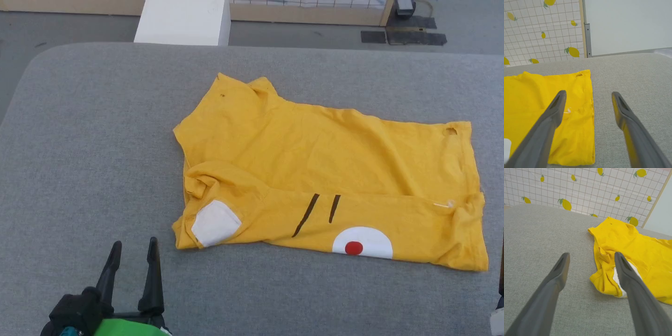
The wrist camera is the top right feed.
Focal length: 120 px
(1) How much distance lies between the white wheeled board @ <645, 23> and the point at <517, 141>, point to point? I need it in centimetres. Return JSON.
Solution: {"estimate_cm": 117.4}
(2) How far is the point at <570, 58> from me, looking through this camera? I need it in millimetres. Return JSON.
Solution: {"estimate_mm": 931}
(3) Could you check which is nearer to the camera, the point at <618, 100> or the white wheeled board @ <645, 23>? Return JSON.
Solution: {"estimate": "point at <618, 100>"}
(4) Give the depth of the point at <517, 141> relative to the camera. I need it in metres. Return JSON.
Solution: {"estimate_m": 0.184}
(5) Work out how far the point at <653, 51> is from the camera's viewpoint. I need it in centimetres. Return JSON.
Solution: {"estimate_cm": 115.2}
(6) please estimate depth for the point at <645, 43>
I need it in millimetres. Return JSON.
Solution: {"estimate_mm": 1088}
